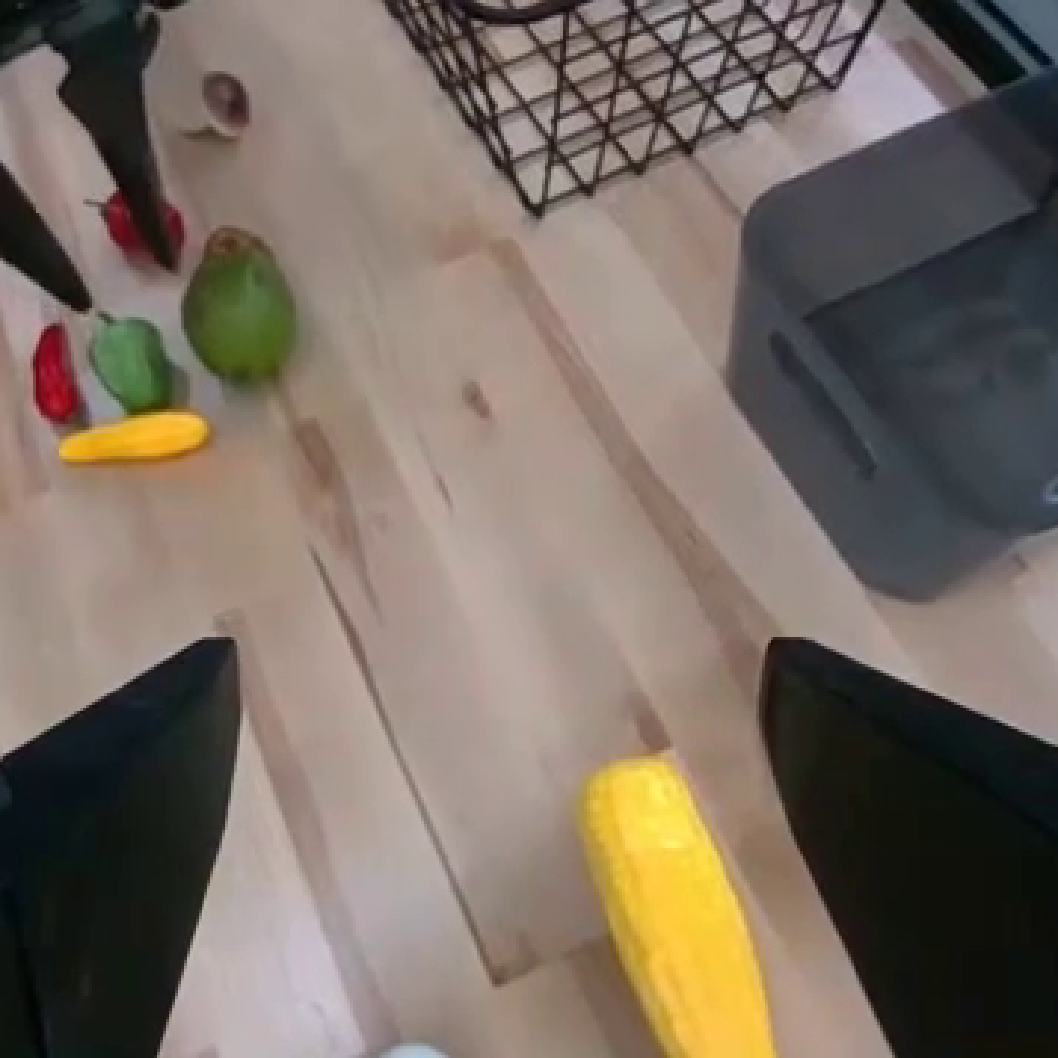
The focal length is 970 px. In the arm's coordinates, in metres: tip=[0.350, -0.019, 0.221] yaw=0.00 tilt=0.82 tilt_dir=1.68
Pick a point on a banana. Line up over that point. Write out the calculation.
Banana: pixel (680, 908)
Where the gripper would land: (555, 893)
Offset right in the image ≈ 0.036 m
Offset up in the image ≈ -0.007 m
Image right, in the arm's axes = (cos(yaw), sin(yaw)) = (cos(0.00), sin(0.00)) = (1.000, 0.000)
Image up, in the arm's axes = (-sin(yaw), cos(yaw)) = (0.000, 1.000)
Move = offset right · image right + offset up · image up = 0.036 · (1.000, 0.000) + (-0.007) · (0.000, 1.000) = (0.036, -0.007) m
Target = tip + move = (0.350, -0.019) + (0.036, -0.007) = (0.386, -0.026) m
Distance to move = √(0.036² + (-0.007)²) = 0.037 m
Already lined up (within 0.02 m)? 0.037 ≥ 0.02, so no
